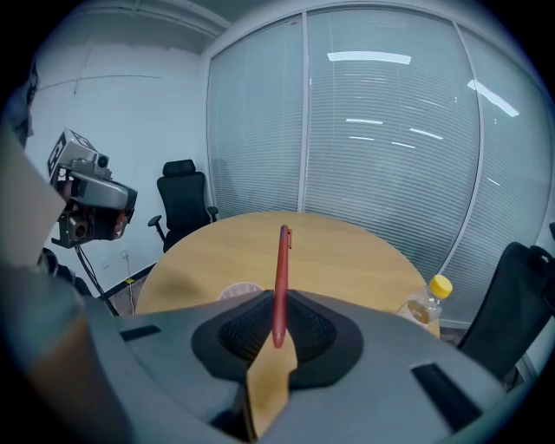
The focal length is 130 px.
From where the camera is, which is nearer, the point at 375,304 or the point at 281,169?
the point at 375,304

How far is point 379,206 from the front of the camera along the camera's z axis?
0.666 metres

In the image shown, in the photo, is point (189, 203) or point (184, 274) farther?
point (189, 203)

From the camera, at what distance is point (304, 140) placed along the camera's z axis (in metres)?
0.749

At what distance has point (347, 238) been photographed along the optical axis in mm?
575

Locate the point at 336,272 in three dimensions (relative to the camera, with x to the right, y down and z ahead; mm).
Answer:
(182, 150, 379)

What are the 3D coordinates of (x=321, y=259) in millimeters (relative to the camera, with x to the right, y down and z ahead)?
(151, 122, 438)

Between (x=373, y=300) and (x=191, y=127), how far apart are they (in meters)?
2.042

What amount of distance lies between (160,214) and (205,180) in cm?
64.2

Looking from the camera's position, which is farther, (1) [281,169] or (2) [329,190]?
(1) [281,169]

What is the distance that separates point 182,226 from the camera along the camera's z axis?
1265mm

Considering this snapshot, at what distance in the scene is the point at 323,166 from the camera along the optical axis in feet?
2.491

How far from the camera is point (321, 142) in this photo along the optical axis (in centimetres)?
71.2

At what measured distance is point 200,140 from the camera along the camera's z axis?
1.207 meters

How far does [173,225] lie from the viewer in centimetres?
120.3

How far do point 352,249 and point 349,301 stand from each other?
261 millimetres

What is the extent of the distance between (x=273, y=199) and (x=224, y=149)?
2.357ft
